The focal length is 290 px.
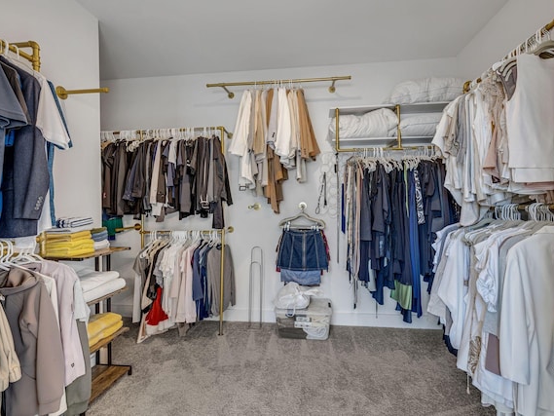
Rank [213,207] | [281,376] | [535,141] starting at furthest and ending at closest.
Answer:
[213,207] → [281,376] → [535,141]

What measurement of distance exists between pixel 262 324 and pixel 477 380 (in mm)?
1983

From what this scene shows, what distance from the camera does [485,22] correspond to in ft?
7.50

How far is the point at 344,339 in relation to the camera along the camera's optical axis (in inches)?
105

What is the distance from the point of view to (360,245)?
8.31ft

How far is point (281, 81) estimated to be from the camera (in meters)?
2.89

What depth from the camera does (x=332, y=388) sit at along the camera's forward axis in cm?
196

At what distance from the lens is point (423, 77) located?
9.40 feet

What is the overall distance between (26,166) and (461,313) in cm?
242

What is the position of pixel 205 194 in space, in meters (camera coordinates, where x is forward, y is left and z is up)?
(2.67, 0.65, 0.12)

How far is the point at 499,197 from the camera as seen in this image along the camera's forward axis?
1.62 meters

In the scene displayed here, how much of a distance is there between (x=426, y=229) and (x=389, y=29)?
5.55 ft

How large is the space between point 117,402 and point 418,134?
9.86ft

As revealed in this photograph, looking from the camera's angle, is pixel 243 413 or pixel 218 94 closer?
pixel 243 413

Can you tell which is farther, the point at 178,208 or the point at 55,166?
the point at 178,208

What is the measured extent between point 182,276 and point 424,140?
2546 mm

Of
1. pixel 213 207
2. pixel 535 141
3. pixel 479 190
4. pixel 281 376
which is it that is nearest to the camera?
pixel 535 141

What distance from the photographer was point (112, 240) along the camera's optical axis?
10.9ft

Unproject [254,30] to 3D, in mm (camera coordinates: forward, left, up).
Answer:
(2415, 183, 1472)

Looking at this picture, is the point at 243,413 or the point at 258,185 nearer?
the point at 243,413

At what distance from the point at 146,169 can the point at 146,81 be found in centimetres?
119

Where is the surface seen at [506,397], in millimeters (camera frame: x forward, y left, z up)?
(1337, -1085, -891)

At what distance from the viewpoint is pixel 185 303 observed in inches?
103
